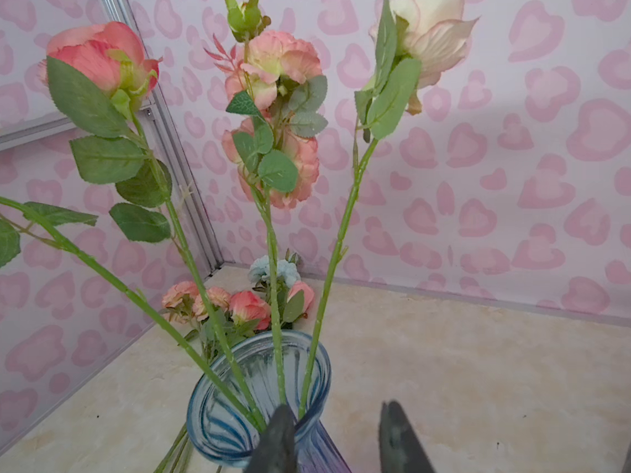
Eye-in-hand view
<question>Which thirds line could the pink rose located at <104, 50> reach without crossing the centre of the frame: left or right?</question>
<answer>left</answer>
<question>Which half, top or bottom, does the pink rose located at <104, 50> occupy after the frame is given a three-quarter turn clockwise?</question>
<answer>bottom</answer>
